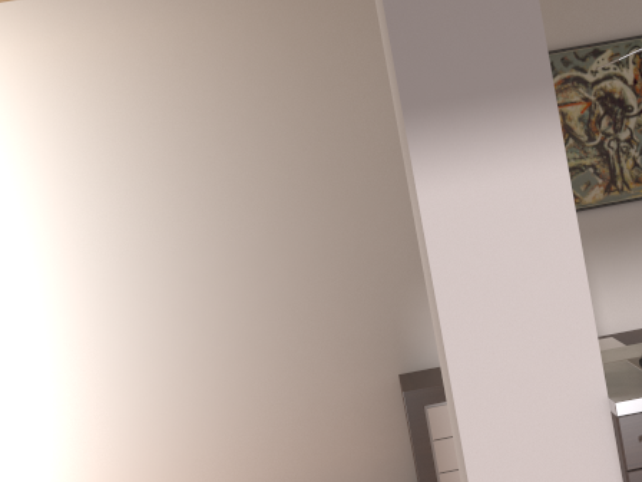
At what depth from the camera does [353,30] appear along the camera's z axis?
6168mm

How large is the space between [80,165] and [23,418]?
1242 mm

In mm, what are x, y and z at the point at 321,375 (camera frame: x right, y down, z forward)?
(8, 653, 6251)

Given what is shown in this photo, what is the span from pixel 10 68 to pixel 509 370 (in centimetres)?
371

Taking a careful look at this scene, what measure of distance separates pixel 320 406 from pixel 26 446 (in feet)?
4.64

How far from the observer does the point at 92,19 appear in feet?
20.3

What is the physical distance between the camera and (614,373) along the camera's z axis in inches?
141

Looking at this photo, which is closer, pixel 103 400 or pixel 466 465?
pixel 466 465

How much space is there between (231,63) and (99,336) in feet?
4.78

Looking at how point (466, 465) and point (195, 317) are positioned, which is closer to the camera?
point (466, 465)

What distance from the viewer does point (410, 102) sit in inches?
128

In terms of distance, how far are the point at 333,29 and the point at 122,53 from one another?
1.01 metres

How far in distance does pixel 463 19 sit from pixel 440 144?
33 cm

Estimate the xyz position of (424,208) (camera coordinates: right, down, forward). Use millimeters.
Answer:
(268, -83, 3267)

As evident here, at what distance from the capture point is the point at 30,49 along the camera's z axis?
620 cm

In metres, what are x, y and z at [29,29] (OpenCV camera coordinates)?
(-1.38, -1.01, 6.20)

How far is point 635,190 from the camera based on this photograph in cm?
616

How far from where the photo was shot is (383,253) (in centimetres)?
622

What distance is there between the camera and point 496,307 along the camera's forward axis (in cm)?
328

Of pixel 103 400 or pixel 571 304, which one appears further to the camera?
pixel 103 400

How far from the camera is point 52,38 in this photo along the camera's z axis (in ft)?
20.3
